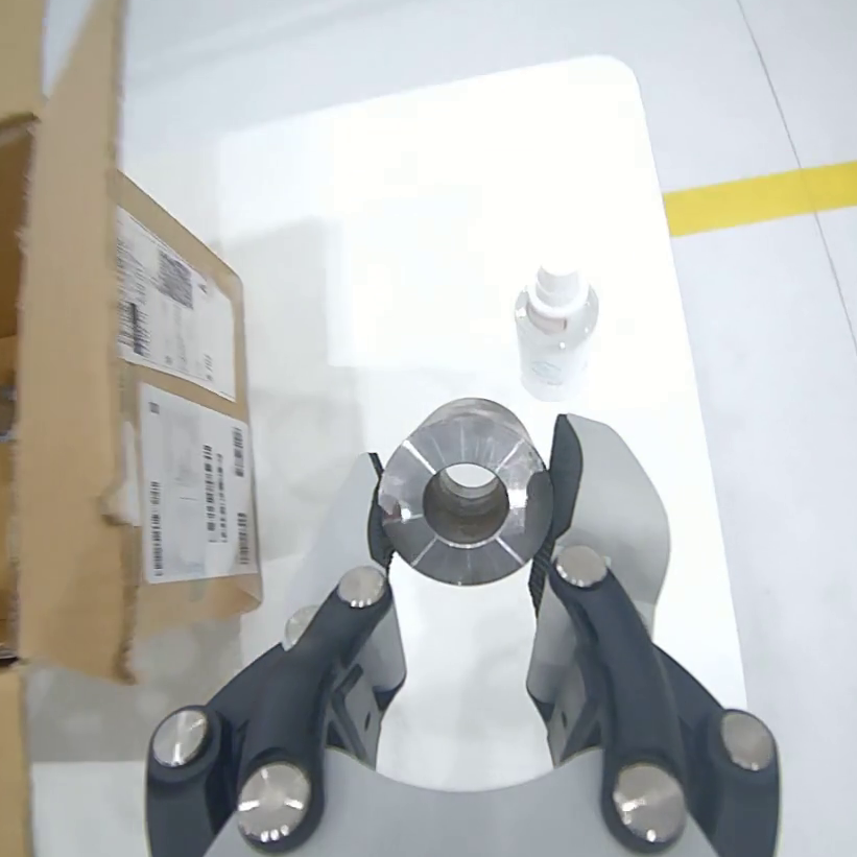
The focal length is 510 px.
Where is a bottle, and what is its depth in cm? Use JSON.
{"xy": [558, 307], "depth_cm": 21.2}
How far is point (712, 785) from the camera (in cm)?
6.5
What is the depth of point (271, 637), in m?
0.328
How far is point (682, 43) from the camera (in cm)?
107.9
